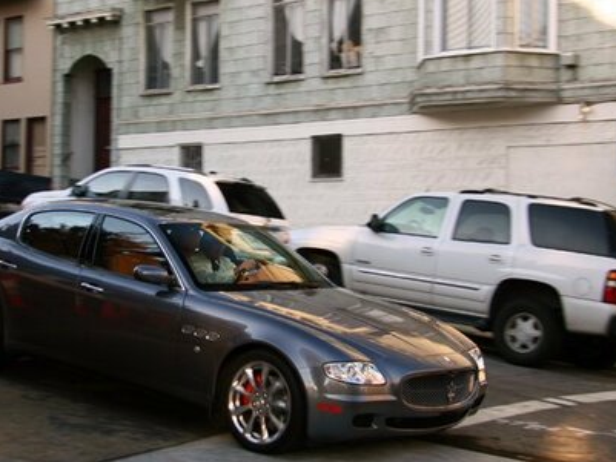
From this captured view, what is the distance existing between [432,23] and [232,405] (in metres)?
13.6

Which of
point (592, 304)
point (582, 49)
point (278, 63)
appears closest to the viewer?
point (592, 304)

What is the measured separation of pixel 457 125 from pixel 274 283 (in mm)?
12047

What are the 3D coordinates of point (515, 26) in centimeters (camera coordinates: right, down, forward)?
(366, -361, 1765)

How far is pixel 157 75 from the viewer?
24.0m

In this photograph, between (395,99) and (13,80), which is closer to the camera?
(395,99)

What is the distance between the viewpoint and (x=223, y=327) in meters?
6.41

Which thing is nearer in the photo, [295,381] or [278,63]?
[295,381]

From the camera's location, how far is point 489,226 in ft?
37.9

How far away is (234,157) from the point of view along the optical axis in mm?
22199

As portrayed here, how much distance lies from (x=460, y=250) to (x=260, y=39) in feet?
37.9

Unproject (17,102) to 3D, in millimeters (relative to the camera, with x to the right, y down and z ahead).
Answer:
(-8026, -3569, 26985)

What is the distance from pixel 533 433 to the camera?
741 cm

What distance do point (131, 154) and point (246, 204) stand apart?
12.0m

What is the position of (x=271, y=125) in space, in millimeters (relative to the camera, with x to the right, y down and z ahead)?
(-806, -2311, 21518)

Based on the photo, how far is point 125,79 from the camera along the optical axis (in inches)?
964

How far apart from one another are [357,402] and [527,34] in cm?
1327

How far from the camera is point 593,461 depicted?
6731mm

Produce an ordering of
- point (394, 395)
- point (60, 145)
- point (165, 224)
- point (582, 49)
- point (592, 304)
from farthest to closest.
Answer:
1. point (60, 145)
2. point (582, 49)
3. point (592, 304)
4. point (165, 224)
5. point (394, 395)

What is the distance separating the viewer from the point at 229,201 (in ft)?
41.8

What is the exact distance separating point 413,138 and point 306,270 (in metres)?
11.9

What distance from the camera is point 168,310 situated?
671cm

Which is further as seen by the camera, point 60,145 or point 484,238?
point 60,145
